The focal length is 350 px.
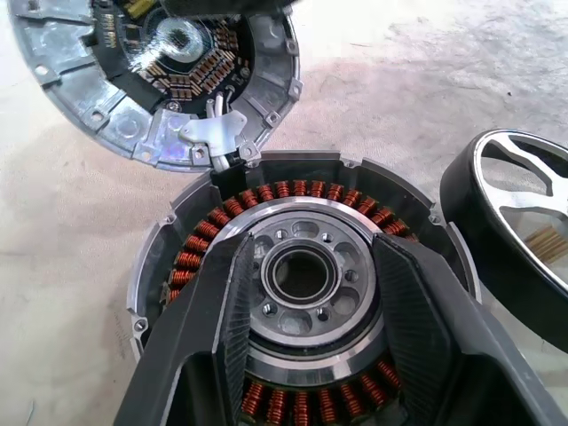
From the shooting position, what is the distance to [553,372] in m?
0.11

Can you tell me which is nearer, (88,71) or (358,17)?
(88,71)

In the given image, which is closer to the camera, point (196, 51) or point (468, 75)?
point (196, 51)

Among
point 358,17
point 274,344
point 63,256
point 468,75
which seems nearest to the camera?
point 274,344

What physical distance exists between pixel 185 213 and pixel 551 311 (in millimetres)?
103

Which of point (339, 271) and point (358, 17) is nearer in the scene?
point (339, 271)

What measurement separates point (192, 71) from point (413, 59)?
15.5cm

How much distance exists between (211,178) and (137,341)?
5.1 cm

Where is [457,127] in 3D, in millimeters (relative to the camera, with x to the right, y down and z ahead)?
(89, -44, 179)

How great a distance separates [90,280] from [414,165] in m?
0.14

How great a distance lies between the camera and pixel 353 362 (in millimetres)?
87

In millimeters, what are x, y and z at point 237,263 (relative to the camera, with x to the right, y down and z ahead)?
(-10, 11, 78)

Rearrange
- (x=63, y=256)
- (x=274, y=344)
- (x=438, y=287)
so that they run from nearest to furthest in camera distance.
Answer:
(x=438, y=287) → (x=274, y=344) → (x=63, y=256)

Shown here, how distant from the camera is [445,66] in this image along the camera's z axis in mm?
210

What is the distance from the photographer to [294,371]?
8.5 centimetres

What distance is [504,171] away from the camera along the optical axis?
14.3cm

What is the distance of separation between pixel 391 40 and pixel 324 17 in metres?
0.05

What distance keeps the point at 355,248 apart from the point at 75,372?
0.10 meters

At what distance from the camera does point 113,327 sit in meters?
0.12

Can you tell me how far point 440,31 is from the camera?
233 millimetres

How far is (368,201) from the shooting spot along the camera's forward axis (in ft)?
0.36

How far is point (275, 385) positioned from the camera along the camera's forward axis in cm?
8.3

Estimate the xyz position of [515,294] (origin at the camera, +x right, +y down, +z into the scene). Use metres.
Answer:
(0.061, 0.022, 0.092)
